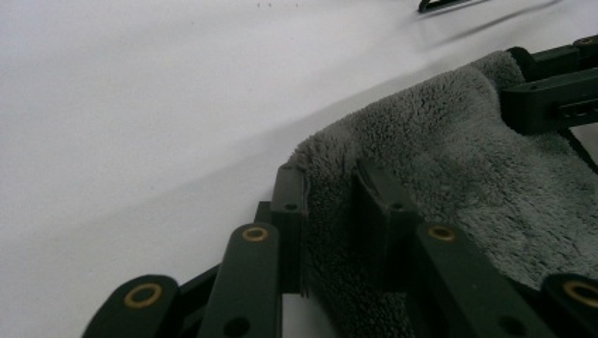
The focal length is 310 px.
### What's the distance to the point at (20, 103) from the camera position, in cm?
It's roughly 10 cm from the lens.

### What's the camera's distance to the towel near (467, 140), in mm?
Depth: 110 mm.

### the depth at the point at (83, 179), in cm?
It's roughly 9 cm from the lens.

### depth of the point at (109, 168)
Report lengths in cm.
Approximately 10 cm.

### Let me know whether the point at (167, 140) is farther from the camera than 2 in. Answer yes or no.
yes

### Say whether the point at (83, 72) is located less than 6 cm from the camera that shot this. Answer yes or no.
no

